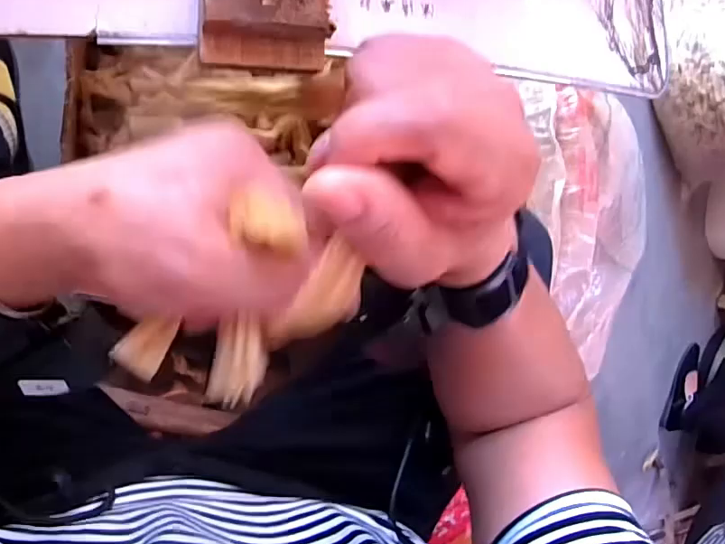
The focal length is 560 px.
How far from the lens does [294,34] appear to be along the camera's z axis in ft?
0.761

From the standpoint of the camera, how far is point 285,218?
0.601 feet

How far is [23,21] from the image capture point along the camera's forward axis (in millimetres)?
201

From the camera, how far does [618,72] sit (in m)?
0.370

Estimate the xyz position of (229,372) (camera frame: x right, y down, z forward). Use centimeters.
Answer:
(-4.5, 3.6, 19.3)

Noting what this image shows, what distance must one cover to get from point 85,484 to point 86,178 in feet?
0.919

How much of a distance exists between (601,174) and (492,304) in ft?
1.518

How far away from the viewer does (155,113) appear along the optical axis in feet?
1.524

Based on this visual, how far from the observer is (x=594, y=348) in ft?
2.379

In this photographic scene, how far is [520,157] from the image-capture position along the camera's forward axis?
16.9 cm

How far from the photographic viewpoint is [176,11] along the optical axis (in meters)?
0.231

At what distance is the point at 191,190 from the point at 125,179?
2.2cm

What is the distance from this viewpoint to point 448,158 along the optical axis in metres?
0.152

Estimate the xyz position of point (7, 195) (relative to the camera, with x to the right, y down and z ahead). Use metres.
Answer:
(-0.123, -0.024, 0.164)

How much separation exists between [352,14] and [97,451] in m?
0.347

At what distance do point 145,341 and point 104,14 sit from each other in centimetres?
15.3

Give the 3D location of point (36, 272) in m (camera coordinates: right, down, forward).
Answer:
(-0.110, 0.004, 0.167)
